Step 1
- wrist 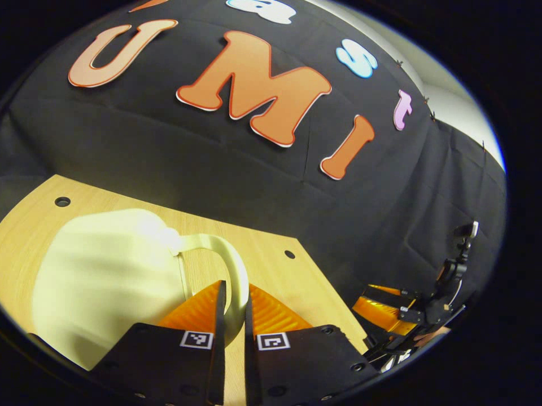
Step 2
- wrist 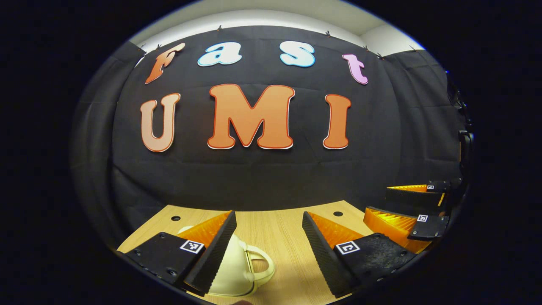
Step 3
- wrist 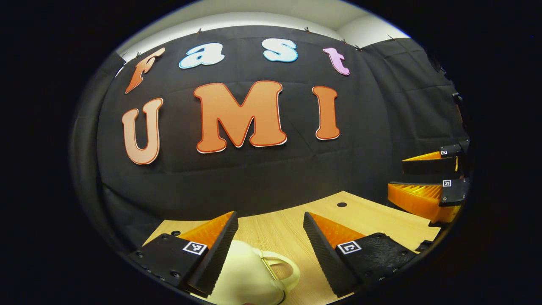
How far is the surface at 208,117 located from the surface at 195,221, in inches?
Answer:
Around 25.4 inches.
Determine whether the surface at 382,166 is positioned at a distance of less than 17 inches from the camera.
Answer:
No.
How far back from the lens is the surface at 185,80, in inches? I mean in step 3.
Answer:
Around 17.9 inches.
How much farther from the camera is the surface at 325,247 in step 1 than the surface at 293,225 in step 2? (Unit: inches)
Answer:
8.3 inches.
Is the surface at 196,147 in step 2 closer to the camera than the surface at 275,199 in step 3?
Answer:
Yes.
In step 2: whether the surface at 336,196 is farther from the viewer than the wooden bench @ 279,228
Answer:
Yes.
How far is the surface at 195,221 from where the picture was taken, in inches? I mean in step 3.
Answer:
Around 23.7 inches.
